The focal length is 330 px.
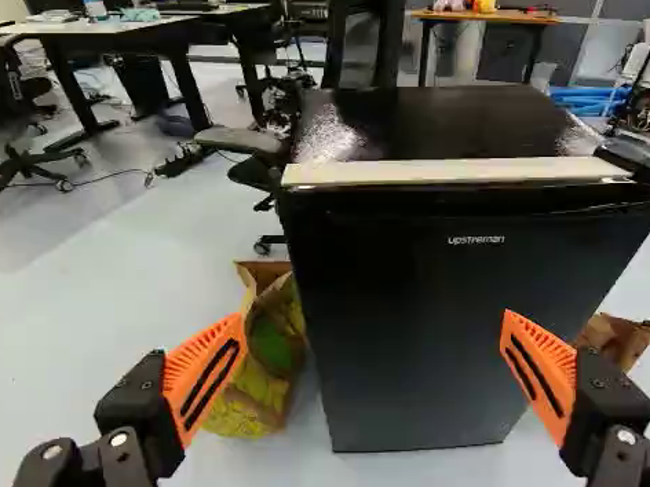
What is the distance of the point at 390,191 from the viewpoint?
36.7 cm

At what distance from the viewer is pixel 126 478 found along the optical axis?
0.330 ft

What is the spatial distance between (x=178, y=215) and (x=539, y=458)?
5.985 feet

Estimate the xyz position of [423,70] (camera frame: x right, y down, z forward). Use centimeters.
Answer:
(87.2, -152.5, 282.6)

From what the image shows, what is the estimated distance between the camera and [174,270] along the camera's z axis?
1.501 metres

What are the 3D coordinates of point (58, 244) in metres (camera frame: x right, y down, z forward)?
(-1.255, 0.005, 1.735)

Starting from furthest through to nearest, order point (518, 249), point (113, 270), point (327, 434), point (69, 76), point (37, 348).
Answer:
point (69, 76) → point (113, 270) → point (37, 348) → point (327, 434) → point (518, 249)

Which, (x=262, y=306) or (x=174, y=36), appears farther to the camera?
(x=174, y=36)

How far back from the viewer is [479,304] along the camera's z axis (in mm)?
457

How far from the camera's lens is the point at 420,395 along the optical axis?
64.5 centimetres

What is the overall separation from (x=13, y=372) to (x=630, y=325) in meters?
1.847

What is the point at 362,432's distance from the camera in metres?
0.775

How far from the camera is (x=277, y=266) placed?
1.014 meters

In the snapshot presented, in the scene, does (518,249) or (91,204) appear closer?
(518,249)

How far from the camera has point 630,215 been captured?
0.343 metres

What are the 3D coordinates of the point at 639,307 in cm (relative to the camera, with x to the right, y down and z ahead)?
(118.1, 24.1, 107.0)

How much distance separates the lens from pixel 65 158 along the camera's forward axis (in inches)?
99.61

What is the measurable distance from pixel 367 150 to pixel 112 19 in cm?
196.7

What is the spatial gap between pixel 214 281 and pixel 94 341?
0.432 metres

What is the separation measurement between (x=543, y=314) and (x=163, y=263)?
1495mm

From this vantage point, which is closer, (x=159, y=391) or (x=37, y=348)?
(x=159, y=391)

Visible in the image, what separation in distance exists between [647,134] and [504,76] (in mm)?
1304

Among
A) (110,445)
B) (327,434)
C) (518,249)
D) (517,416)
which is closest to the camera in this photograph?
(110,445)
